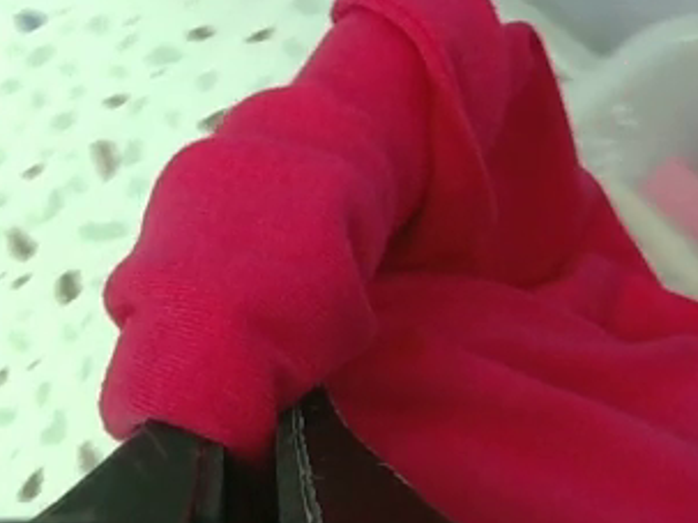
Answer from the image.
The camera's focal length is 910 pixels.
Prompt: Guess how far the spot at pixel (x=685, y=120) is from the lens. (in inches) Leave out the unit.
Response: 15.1

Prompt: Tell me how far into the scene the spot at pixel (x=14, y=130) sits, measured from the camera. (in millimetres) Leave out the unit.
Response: 554

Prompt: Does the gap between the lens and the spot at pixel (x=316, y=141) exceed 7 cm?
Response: yep

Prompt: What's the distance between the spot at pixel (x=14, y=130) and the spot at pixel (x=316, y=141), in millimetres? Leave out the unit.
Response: 466

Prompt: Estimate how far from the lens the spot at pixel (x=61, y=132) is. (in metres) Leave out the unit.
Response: 0.546

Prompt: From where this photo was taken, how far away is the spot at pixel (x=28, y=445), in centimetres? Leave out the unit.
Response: 50.6

